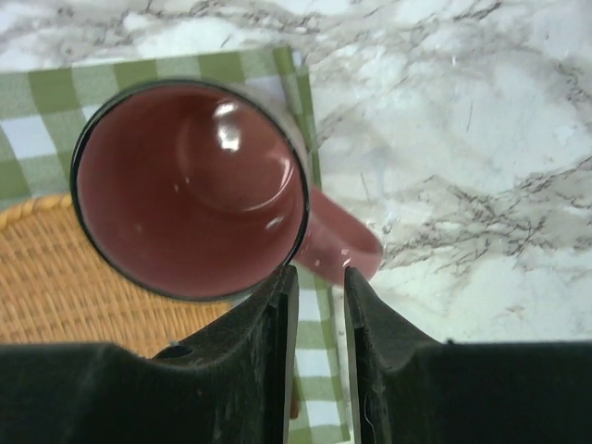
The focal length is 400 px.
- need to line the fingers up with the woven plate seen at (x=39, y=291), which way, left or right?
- Pretty sure it's left.
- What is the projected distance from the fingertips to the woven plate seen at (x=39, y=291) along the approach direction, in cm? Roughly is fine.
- Approximately 6 centimetres.
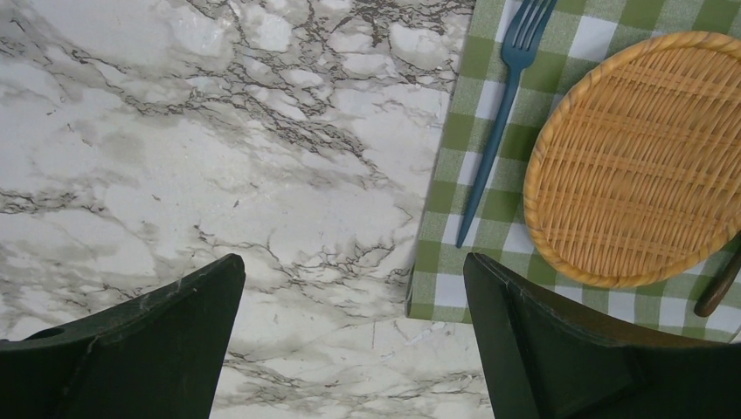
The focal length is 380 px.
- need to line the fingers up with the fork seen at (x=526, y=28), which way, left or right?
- Pretty sure it's right.
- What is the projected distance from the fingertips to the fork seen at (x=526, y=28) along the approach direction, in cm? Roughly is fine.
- Approximately 16 centimetres.
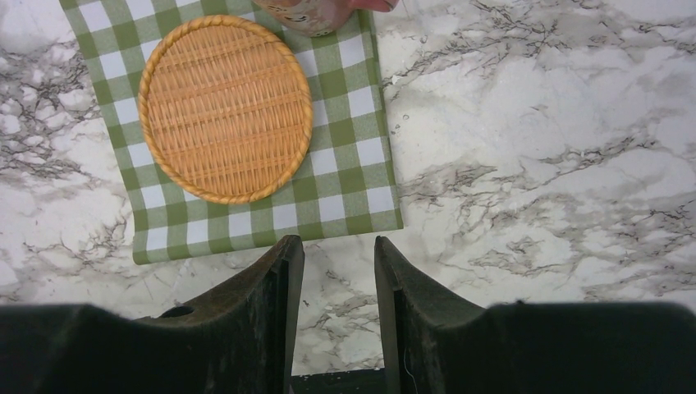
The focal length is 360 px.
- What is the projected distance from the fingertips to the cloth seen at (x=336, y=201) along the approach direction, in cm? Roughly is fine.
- Approximately 15 centimetres.
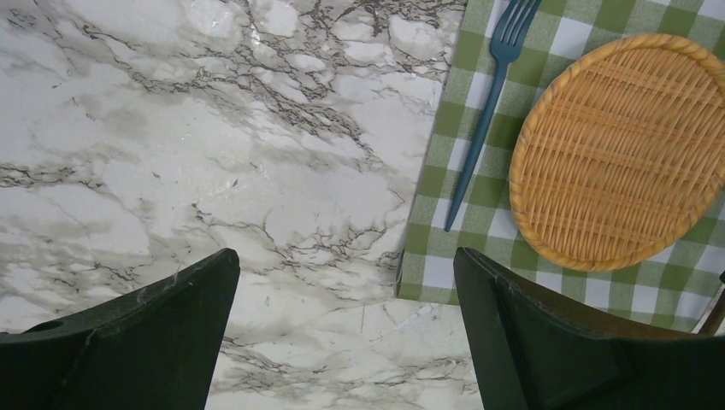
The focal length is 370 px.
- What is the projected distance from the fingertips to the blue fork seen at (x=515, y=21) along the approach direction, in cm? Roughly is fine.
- Approximately 18 centimetres.
